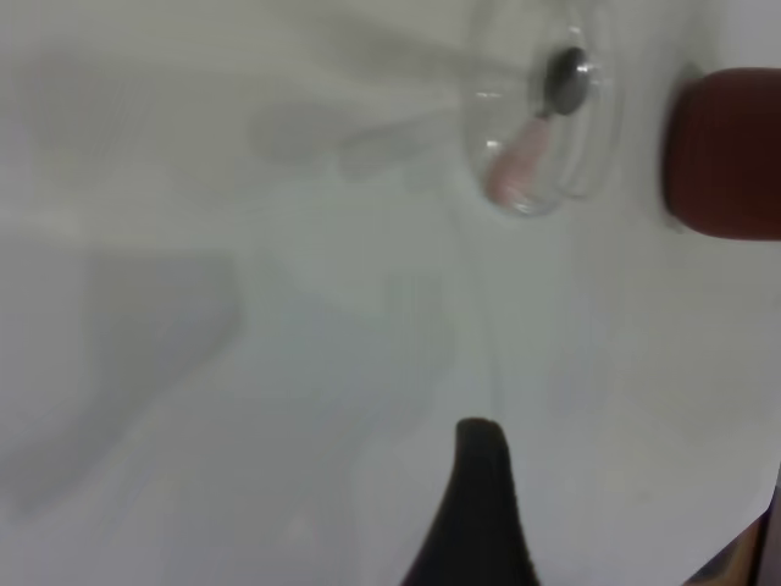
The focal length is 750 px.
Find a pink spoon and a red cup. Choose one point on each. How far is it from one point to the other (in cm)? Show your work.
Pink spoon: at (527, 153), depth ≈ 29.5 cm
Red cup: at (726, 153), depth ≈ 38.2 cm
Gap across the image ≈ 11.6 cm
Depth gap = 38.2 - 29.5 = 8.7 cm
Straight-line distance = √(gap across the image² + depth gap²) = √(11.6² + 8.7²) = 14.5 cm
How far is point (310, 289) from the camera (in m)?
0.215
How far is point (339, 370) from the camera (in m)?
0.230
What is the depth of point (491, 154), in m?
0.275
